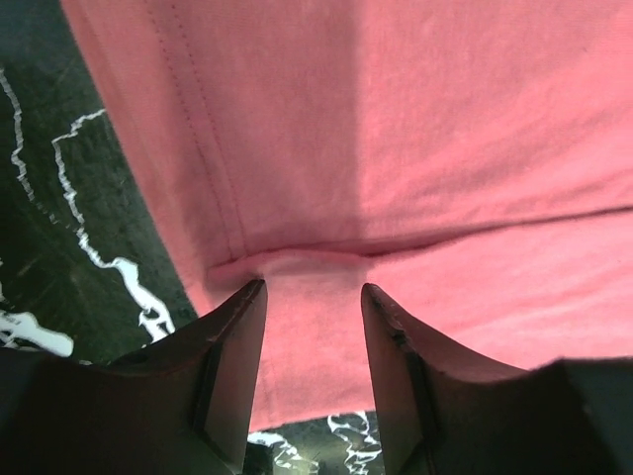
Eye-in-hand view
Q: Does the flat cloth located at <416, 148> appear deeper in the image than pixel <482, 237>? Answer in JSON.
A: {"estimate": false}
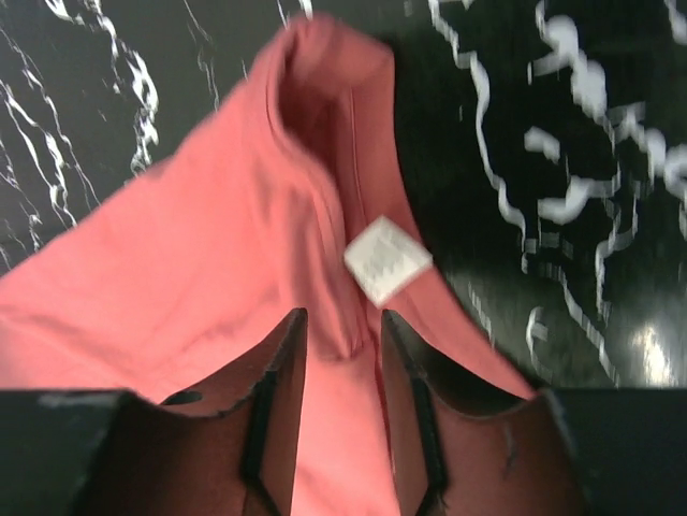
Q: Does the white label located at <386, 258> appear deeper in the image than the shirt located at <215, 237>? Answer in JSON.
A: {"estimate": false}
